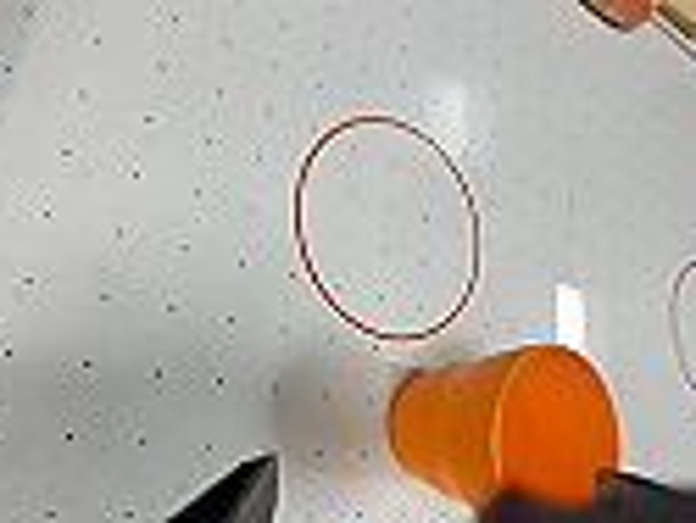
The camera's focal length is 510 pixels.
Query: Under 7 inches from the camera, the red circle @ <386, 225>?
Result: no
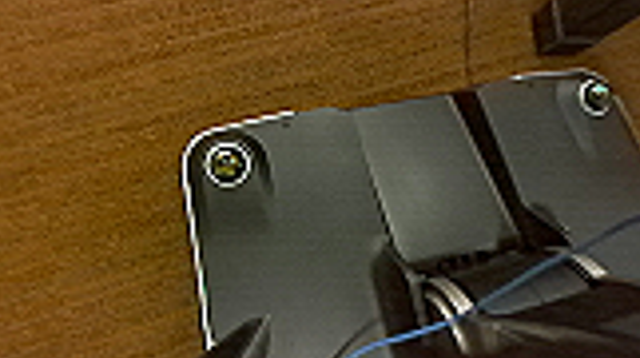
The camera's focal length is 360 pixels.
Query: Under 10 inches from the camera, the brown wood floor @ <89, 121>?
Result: no
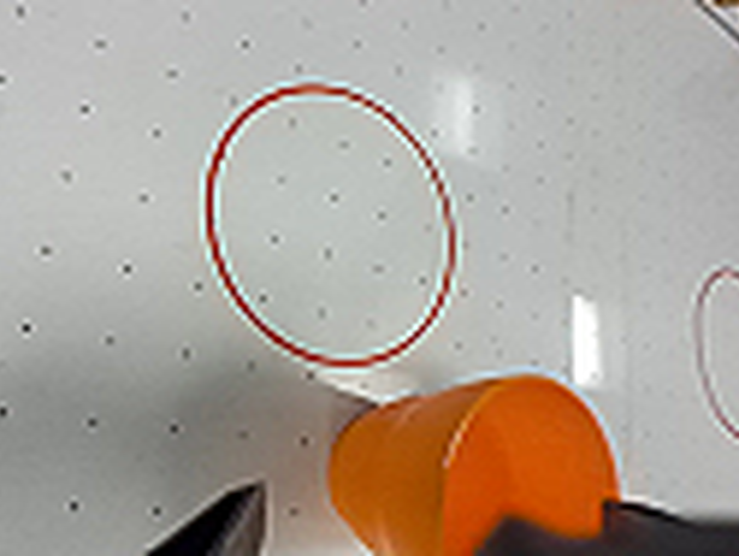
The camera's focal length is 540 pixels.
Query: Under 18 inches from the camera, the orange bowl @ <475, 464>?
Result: yes
